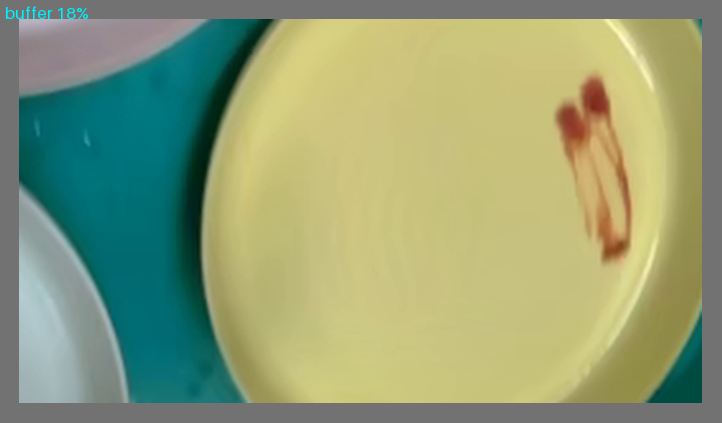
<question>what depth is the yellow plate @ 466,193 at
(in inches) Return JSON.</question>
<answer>{"estimate_in": 10.7}</answer>
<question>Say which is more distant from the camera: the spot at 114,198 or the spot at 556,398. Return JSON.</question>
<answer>{"estimate": "spot at 556,398"}</answer>
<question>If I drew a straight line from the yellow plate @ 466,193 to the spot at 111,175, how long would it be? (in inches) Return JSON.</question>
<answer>{"estimate_in": 4.4}</answer>
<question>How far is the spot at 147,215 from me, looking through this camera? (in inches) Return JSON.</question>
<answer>{"estimate_in": 9.2}</answer>
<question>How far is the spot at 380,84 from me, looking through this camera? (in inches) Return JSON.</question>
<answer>{"estimate_in": 9.9}</answer>
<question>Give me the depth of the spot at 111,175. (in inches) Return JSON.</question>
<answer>{"estimate_in": 9.0}</answer>
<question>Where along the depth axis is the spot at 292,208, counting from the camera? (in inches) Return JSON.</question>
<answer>{"estimate_in": 9.7}</answer>
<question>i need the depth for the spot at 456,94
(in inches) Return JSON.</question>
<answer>{"estimate_in": 10.4}</answer>
